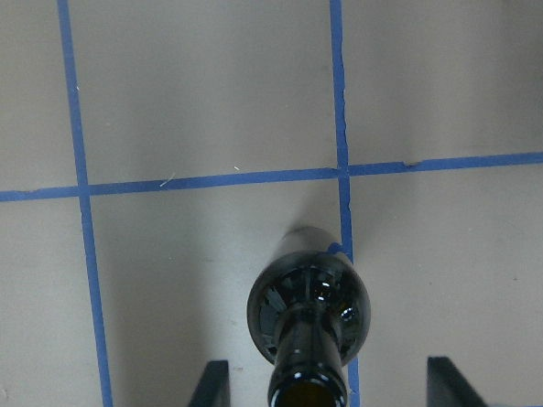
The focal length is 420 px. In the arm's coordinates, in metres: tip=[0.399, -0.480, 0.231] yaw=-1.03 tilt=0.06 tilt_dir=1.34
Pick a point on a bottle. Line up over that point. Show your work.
Bottle: pixel (308, 311)
Spot straight below the gripper: (327, 375)
Offset right in the picture ≈ -0.008 m
Offset up in the picture ≈ 0.010 m
Picture right, in the arm's axes = (cos(yaw), sin(yaw)) = (cos(-1.03), sin(-1.03)) = (0.515, -0.857)
Picture up, in the arm's axes = (-sin(yaw), cos(yaw)) = (0.857, 0.515)
Move = offset right × picture right + offset up × picture up = -0.008 × (0.515, -0.857) + 0.010 × (0.857, 0.515) = (0.004, 0.012) m
New position = tip + move = (0.399, -0.480) + (0.004, 0.012) = (0.403, -0.468) m
Distance to move = √(0.004² + 0.012²) = 0.013 m
Lined up already (within 0.02 m)? 0.013 < 0.02, so yes
